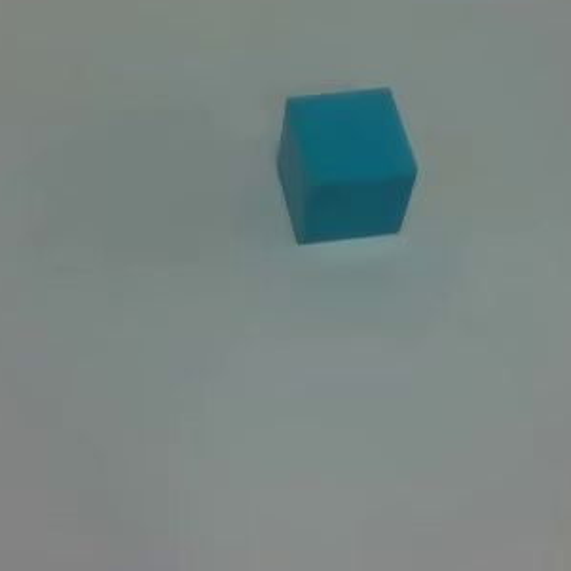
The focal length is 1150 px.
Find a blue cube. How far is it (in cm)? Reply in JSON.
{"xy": [346, 164], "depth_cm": 36.6}
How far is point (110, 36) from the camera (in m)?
0.439
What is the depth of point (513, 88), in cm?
45.0
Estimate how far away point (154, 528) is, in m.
0.327
